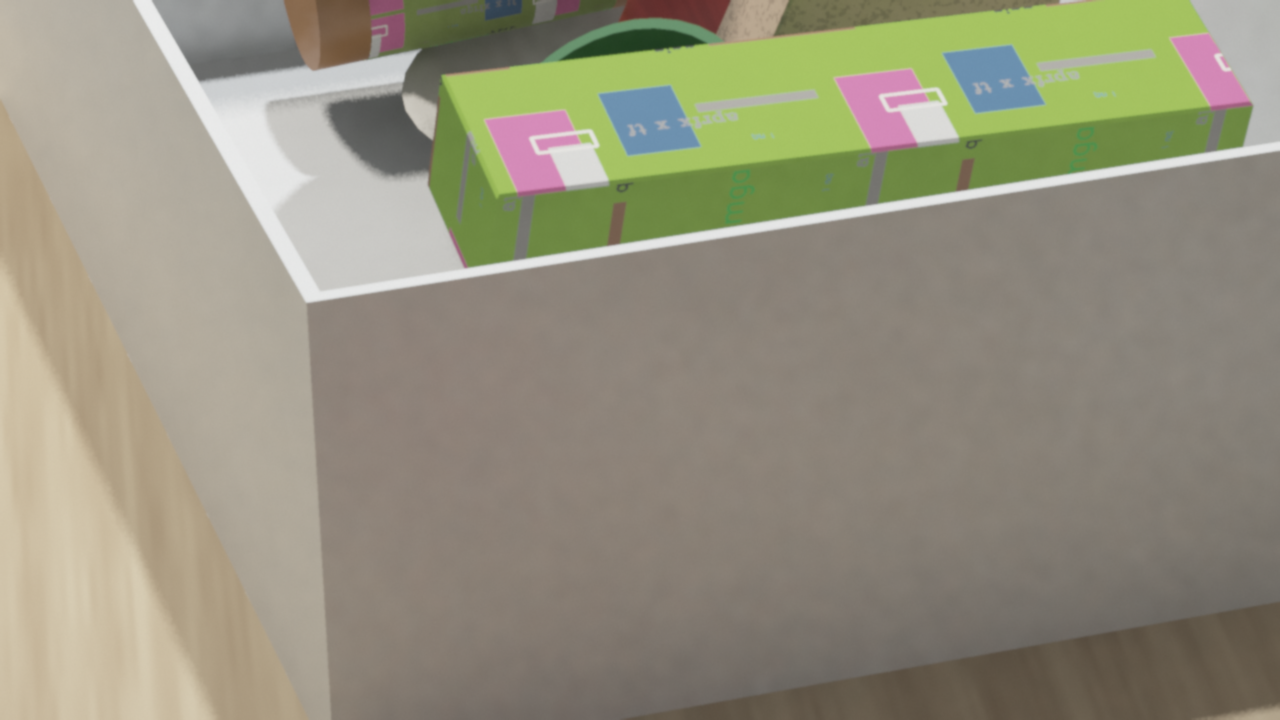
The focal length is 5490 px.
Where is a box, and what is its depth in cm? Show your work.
Position in the image: (820, 123)
Opposite edges: (428, 176), (1221, 54)
Size in pixels = sqrt((1221 - 428)^2 + (176 - 54)^2) = 802 px
Real size ≈ 19.4 cm
Depth = focal length * real size / size in pixels = 5490 * 19.4 / 802 = 132.8 cm
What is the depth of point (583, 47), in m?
1.363
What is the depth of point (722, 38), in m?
1.409
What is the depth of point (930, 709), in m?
1.278
